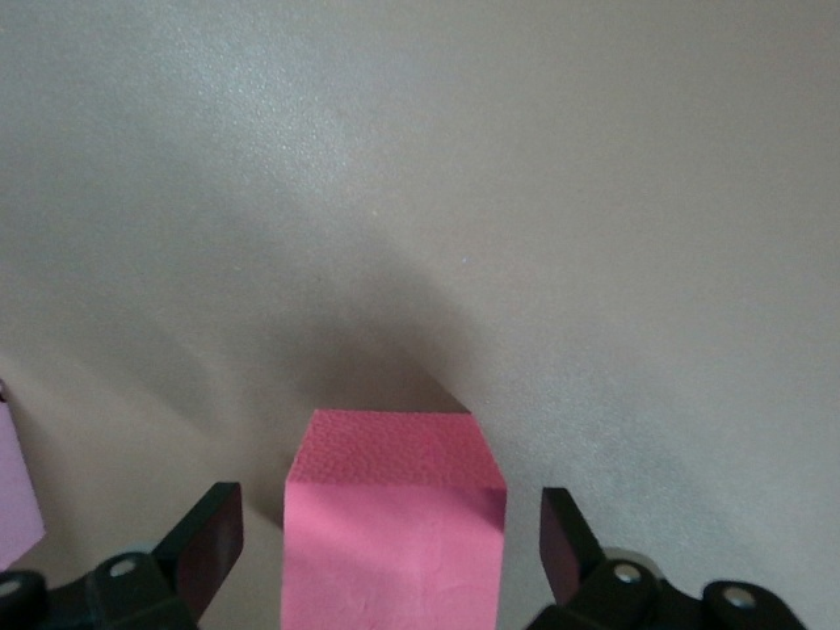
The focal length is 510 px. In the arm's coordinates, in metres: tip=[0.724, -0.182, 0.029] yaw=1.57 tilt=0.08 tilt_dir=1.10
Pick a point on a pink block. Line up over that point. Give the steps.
Pink block: pixel (395, 512)
Spot straight below the gripper: (392, 513)
Error right in the image ~ 0.001 m
Error up in the image ~ 0.014 m
Image right, in the arm's axes = (cos(yaw), sin(yaw)) = (cos(1.57), sin(1.57)) = (0.001, 1.000)
Image up, in the arm's axes = (-sin(yaw), cos(yaw)) = (-1.000, 0.001)
Move = error right * image right + error up * image up = 0.001 * (0.001, 1.000) + 0.014 * (-1.000, 0.001) = (-0.014, 0.001) m
Goal = tip + move = (0.724, -0.182) + (-0.014, 0.001) = (0.710, -0.181) m
Distance to move = sqrt((-0.014)**2 + 0.001**2) = 0.014 m
Lined up before moving (within 0.02 m)? 0.014 < 0.02, so yes
